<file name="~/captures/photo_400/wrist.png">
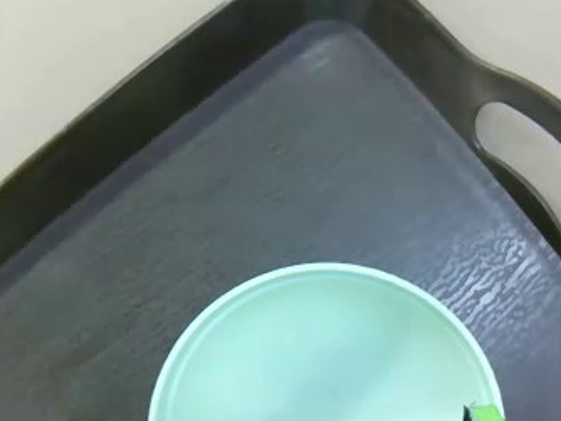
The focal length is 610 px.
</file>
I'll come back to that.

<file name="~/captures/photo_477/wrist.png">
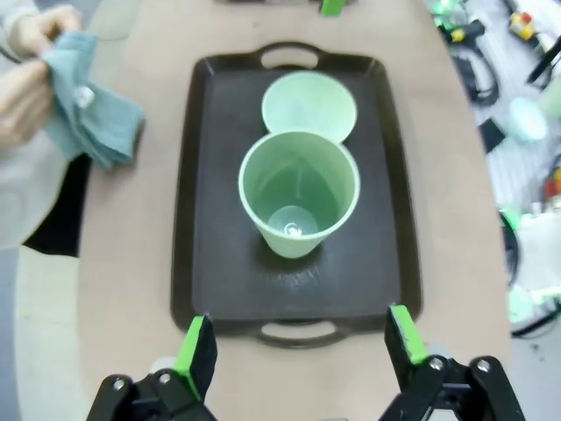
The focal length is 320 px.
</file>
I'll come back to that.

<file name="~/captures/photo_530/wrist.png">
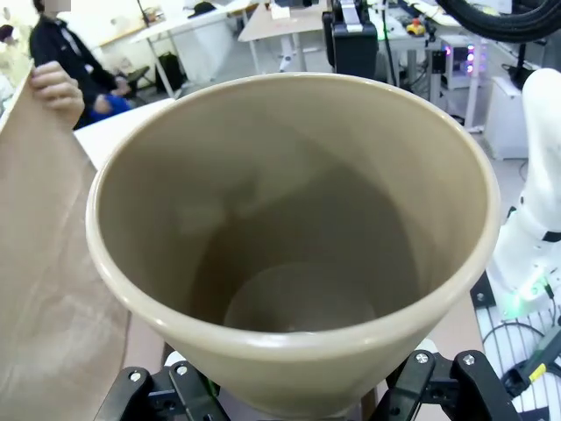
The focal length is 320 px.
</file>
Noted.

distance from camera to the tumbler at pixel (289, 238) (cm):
14.6
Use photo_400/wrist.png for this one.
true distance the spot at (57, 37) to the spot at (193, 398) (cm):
19.7
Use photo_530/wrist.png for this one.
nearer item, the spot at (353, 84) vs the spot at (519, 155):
spot at (353, 84)
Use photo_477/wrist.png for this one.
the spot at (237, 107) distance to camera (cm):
43.2
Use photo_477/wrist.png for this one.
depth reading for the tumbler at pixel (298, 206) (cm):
38.0
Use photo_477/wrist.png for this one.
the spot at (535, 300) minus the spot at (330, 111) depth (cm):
8.7
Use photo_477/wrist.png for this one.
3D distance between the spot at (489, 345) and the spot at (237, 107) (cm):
48.5
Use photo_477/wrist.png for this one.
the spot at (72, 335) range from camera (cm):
113.4
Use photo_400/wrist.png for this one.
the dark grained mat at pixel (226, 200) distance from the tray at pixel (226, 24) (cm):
7.5
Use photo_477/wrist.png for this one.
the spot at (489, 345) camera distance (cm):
34.2
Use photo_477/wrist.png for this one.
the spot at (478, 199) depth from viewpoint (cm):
40.1
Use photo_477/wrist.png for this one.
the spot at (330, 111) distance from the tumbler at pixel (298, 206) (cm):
12.6
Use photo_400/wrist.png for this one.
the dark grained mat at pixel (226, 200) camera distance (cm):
25.6
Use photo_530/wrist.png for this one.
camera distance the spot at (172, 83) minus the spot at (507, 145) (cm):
158.4
